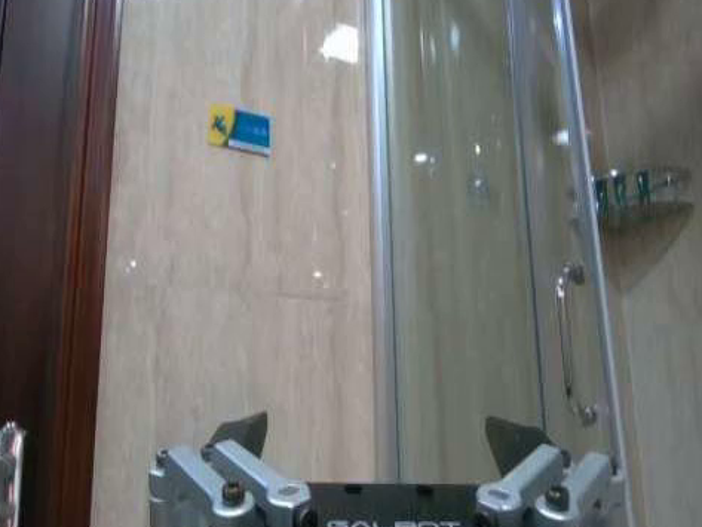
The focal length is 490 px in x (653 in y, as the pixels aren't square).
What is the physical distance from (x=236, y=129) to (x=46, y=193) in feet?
1.13

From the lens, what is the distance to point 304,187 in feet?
3.26

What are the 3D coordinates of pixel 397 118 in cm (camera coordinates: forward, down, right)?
(110.0, -24.8, 10.6)

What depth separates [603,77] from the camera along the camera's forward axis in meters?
1.54

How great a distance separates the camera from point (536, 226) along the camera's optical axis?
0.70 meters

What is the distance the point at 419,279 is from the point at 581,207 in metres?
0.42

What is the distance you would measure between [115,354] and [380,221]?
0.54 m

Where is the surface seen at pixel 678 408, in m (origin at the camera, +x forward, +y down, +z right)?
(1.257, 0.288, 0.868)

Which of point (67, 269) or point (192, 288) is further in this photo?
point (192, 288)

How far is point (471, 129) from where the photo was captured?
91.7cm

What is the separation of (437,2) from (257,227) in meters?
0.55

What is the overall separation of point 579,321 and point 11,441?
2.865ft

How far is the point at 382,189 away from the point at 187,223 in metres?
0.41

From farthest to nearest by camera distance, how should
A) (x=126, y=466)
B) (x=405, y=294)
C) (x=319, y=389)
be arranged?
(x=405, y=294), (x=319, y=389), (x=126, y=466)

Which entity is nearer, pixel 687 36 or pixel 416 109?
pixel 416 109

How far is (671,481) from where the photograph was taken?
1248 mm

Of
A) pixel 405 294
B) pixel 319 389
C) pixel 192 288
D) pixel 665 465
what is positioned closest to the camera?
pixel 192 288

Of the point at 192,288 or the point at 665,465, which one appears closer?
the point at 192,288

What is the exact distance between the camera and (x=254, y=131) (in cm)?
96.6

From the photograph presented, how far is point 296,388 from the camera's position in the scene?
0.91m

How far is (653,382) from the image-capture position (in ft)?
4.33

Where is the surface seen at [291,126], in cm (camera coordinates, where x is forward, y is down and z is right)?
(100.5, -21.2, -12.1)

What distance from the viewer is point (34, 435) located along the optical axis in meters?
0.79
